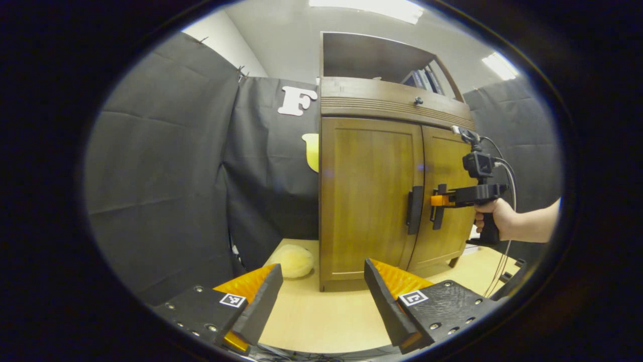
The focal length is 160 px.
* **shoe cabinet position in the image:** (392,100)
* **sensor-to-point at (230,167) distance (cm):** 75
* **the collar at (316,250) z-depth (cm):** no collar in view
* **camera proximity the point at (279,112) vs the point at (216,149):** point at (216,149)
